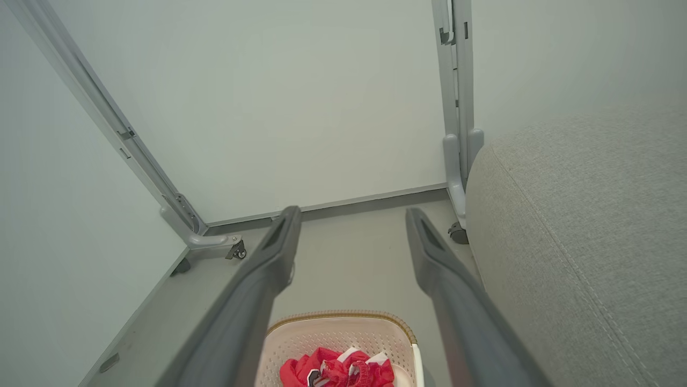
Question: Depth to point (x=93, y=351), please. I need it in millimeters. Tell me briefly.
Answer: Roughly 623 millimetres.

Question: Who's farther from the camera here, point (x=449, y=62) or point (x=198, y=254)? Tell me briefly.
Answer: Point (x=198, y=254), I'd say.

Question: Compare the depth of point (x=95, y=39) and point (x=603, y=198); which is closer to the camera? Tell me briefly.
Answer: The closer one is point (x=603, y=198).

